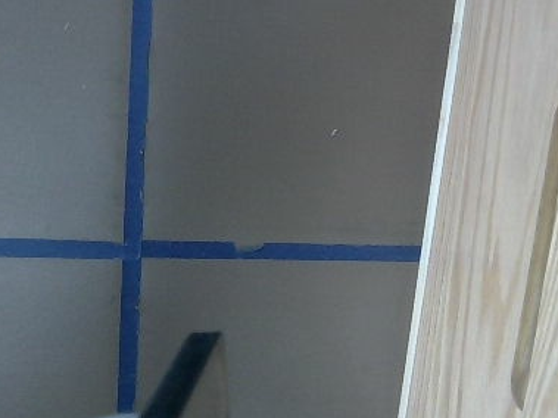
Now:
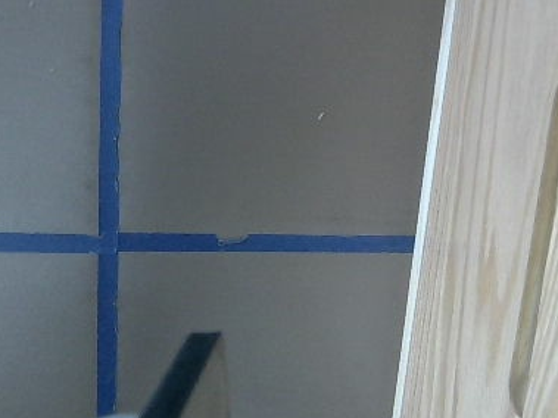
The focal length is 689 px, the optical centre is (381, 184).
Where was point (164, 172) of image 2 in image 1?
[186, 183]
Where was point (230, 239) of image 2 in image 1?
[248, 247]
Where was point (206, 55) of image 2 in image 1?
[228, 73]
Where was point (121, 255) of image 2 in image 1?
[144, 261]
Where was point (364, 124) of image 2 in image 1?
[374, 139]
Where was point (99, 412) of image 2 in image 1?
[114, 412]
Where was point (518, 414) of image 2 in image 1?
[520, 406]
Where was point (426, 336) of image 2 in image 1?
[432, 340]
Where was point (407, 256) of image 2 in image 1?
[413, 265]
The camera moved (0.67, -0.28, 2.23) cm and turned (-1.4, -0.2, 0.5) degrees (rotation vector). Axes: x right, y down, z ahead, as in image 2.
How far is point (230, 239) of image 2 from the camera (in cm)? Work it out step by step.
Same point in image 1: (248, 247)
Lens distortion: small
With the camera's turn undone = (248, 247) rotated by (1.4, 0.2, -0.5) degrees = (251, 231)
Parallax in x = 251 - 230 = 21 px
Pixels from centre = 251 - 381 = -130 px
Depth = (focal length * move right - pixels from centre * move ahead) / parallax = (689 * 0.67 - (-130) * 2.23) / 21 = (461.63 - (-289.9)) / 21 = 751.53 / 21 = 35.8 cm
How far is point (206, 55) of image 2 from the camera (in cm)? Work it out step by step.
Same point in image 1: (228, 73)
Lens distortion: small
With the camera's turn undone = (228, 73) rotated by (1.4, 0.2, -0.5) degrees = (229, 57)
Parallax in x = 229 - 206 = 23 px
Pixels from centre = 229 - 381 = -152 px
Depth = (focal length * move right - pixels from centre * move ahead) / parallax = (689 * 0.67 - (-152) * 2.23) / 23 = (461.63 - (-338.96)) / 23 = 800.59 / 23 = 34.8 cm
